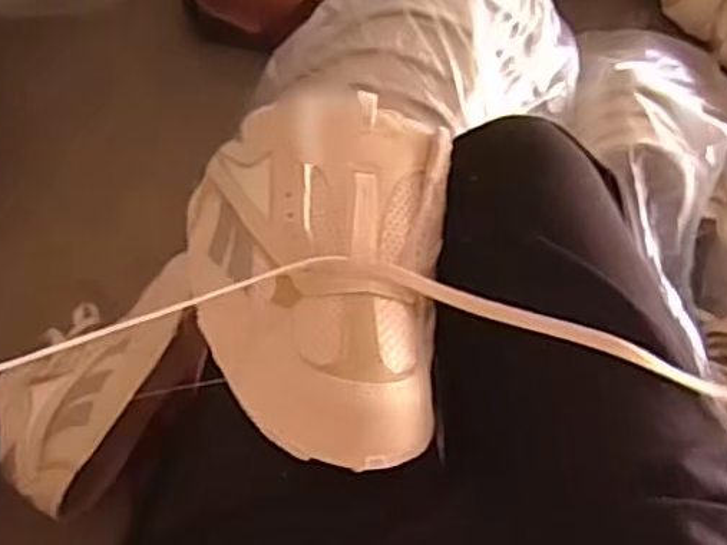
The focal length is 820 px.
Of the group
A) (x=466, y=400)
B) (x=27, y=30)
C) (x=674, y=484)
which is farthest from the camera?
(x=27, y=30)

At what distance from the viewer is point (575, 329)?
1.262 ft

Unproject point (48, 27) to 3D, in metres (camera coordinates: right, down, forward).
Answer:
(-0.313, -0.243, 0.804)

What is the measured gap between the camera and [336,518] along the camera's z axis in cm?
38.2

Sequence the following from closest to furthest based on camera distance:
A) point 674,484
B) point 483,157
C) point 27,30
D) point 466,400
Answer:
point 674,484
point 466,400
point 483,157
point 27,30

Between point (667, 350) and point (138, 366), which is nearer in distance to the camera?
point (667, 350)

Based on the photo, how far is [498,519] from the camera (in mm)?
374

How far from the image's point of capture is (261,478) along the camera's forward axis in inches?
15.09

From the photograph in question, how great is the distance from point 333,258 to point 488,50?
0.29 meters

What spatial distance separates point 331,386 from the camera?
0.34 meters

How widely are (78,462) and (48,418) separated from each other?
0.04 m

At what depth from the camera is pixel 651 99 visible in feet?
2.08

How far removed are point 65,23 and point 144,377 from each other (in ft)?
1.51

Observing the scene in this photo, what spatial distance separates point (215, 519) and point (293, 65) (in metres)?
0.36

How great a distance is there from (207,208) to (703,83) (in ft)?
1.83

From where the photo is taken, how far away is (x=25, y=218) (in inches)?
27.54

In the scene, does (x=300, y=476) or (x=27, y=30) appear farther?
(x=27, y=30)

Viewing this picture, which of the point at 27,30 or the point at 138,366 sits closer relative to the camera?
the point at 138,366

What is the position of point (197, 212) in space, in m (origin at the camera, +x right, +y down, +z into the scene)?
(-0.091, -0.032, 0.444)

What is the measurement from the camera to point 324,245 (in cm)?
39.1

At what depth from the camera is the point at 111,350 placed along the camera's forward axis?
570mm

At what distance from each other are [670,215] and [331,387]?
405 mm

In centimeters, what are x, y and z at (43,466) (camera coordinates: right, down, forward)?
(-22.3, 13.5, 56.4)
